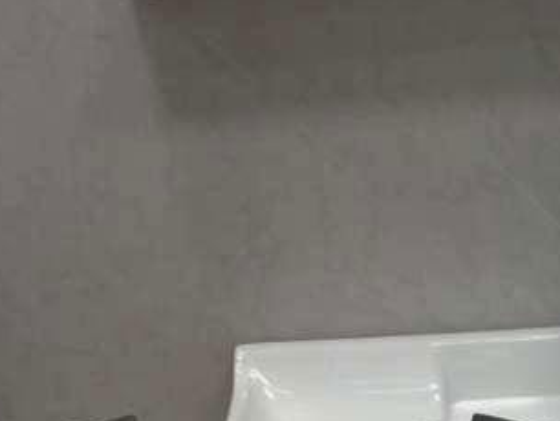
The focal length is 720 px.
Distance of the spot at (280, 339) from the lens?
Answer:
I'd say 75.4 centimeters.
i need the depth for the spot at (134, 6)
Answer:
Its depth is about 70.4 centimeters.
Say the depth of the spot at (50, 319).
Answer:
The depth is 76.2 centimeters.
